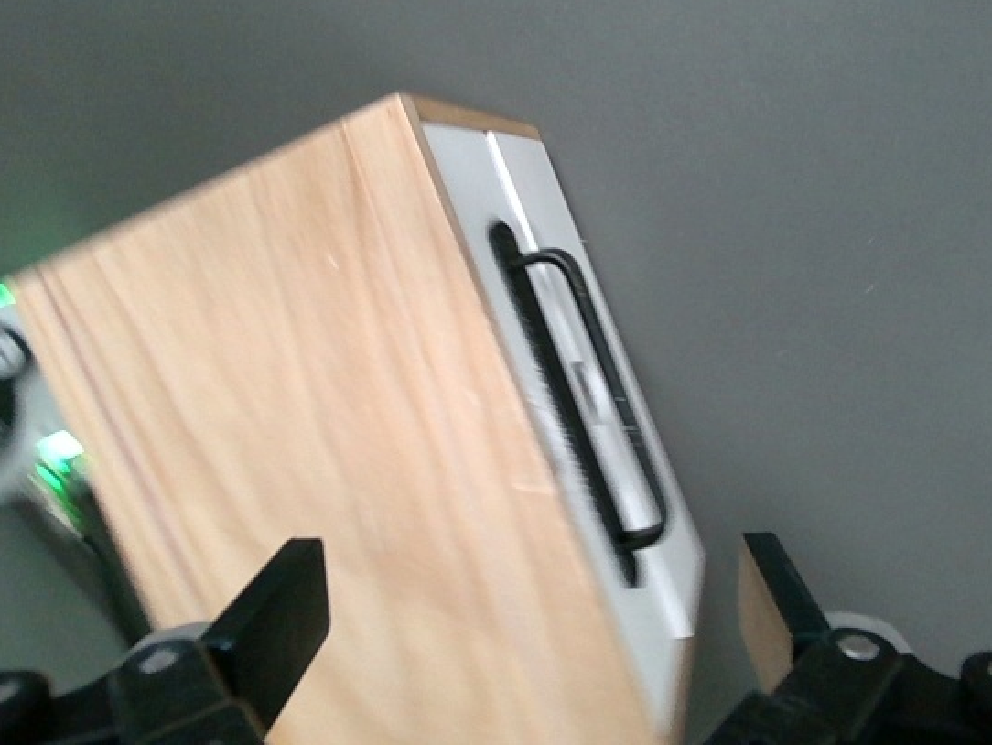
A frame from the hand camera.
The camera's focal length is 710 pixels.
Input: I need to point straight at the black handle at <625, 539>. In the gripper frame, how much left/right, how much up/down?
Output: right by 34 millimeters; down by 76 millimeters
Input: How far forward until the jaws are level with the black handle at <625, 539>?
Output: about 206 millimeters
